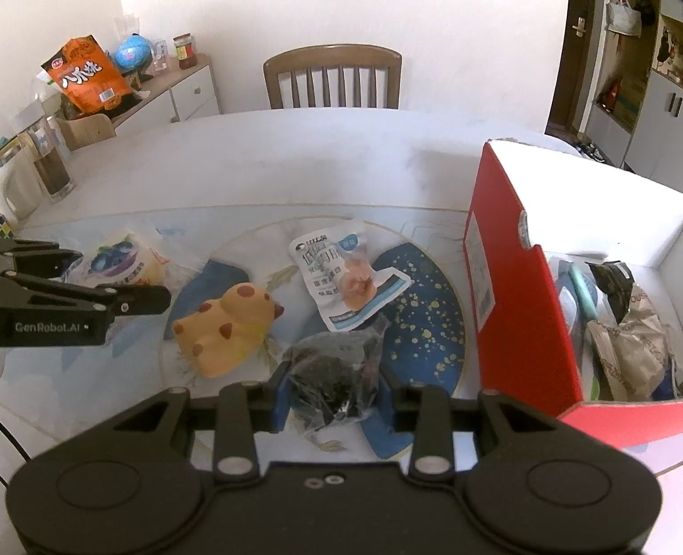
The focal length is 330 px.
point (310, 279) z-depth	0.262m.
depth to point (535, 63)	0.828m.
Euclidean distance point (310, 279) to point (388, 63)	0.940m.
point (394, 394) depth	0.094m.
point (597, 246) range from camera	0.262m.
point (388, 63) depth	0.891m.
